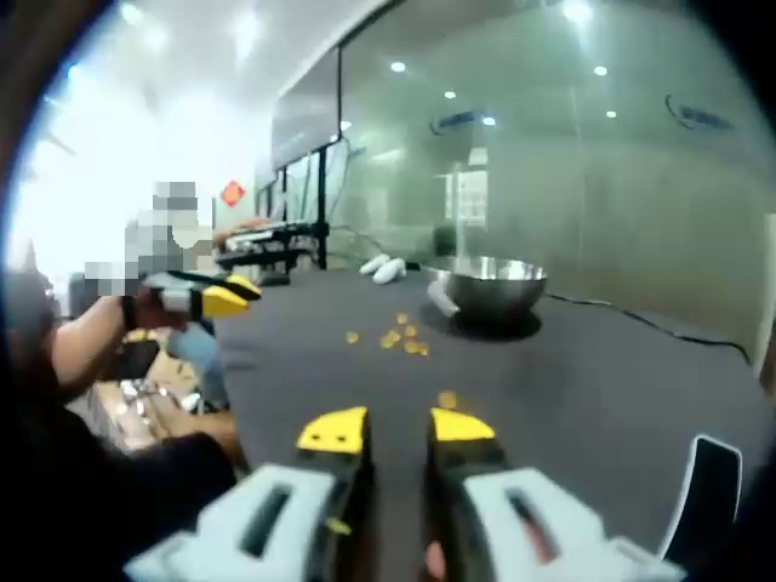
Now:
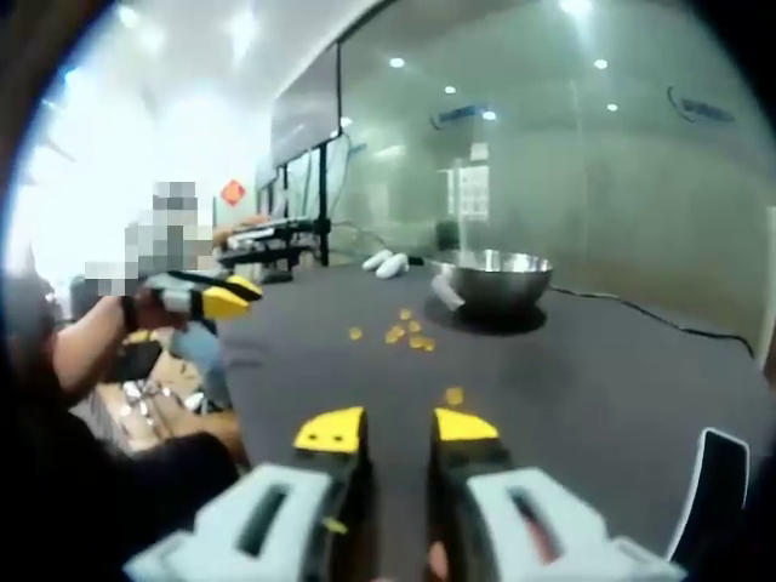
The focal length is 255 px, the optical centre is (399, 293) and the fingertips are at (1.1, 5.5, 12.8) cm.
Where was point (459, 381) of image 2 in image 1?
[454, 385]
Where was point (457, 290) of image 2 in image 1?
[453, 297]
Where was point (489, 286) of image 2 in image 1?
[484, 294]
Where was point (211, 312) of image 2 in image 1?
[210, 311]
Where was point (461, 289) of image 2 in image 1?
[456, 296]
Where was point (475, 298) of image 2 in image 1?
[471, 305]
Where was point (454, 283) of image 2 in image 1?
[449, 290]
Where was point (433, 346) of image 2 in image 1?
[427, 350]
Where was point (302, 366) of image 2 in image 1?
[298, 369]
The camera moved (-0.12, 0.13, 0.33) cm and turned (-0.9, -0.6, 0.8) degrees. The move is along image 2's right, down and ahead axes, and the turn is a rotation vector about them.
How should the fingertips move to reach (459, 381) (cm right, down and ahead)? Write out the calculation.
Same point in image 1: (454, 385)
Lens distortion: small
Corrected for the turn = (454, 385) rotated by (0.9, 0.6, -0.8) degrees = (458, 380)
Parallax in x = 458 - 459 = -1 px, too small to triangulate
Depth ≈ 22.6 cm
Right of the camera ≈ 5.7 cm
Down from the camera ≈ 8.3 cm
Offset = (right, down, depth) - fingertips = (5.7, 8.3, 22.6) - (1.1, 5.5, 12.8) = (4.6, 2.8, 9.8) cm
Between the fingers? no
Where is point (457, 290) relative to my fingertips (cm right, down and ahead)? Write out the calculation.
Same point in image 1: (453, 297)
Lens distortion: small
Corrected for the turn = (453, 297) rotated by (0.9, 0.6, -0.8) degrees = (456, 292)
Parallax in y = 292 - 290 = 2 px, too small to triangulate
Depth ≈ 31.2 cm
Right of the camera = (x - centre x) * depth / focal length = (457 - 399) * 31.2 / 255 = 7.1 cm
Down from the camera = (y - centre y) * depth / focal length = (290 - 293) * 31.2 / 255 = -0.4 cm
Offset = (right, down, depth) - fingertips = (7.1, -0.4, 31.2) - (1.1, 5.5, 12.8) = (6.0, -5.9, 18.4) cm
Between the fingers? no
